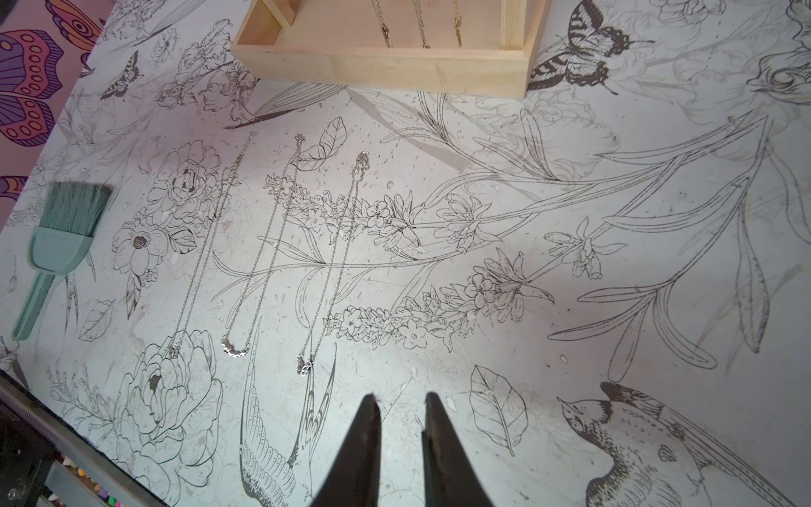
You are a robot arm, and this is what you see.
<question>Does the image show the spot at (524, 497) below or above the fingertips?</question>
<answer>below</answer>
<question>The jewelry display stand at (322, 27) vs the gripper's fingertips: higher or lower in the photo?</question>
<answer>higher</answer>
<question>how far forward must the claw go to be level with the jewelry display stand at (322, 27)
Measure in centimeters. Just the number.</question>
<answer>32.7</answer>
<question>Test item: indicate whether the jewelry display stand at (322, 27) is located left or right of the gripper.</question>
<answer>left</answer>
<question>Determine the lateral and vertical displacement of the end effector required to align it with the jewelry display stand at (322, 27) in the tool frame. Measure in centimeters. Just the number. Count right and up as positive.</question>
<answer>(-8.8, 15.2)</answer>
